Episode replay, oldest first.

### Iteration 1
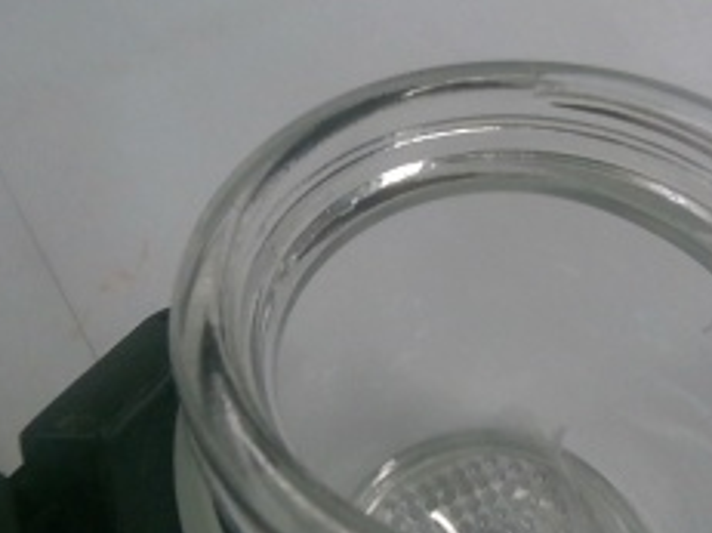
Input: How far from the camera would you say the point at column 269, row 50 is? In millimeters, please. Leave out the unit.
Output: 271
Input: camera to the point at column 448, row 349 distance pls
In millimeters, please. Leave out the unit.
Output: 175

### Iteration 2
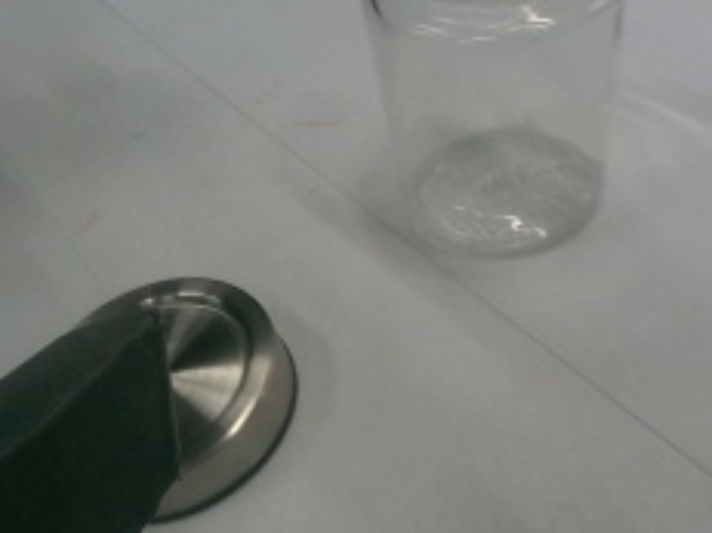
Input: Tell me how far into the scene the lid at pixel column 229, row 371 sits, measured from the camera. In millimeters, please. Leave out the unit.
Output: 196
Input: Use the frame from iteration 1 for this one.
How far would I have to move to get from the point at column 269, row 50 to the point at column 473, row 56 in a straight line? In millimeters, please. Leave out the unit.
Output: 80
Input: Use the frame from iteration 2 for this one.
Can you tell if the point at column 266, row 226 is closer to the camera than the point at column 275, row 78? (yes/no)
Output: Yes.
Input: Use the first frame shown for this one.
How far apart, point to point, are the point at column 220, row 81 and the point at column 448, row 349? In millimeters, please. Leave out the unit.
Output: 143
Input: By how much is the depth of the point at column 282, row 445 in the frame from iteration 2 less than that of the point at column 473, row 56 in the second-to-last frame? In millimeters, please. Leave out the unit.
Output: 67
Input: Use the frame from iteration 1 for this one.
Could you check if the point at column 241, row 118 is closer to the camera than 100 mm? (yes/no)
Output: No.
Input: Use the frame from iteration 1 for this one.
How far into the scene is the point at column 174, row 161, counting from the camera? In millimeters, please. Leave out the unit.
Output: 229
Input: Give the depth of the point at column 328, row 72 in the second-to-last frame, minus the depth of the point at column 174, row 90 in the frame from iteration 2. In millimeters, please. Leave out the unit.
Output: -85
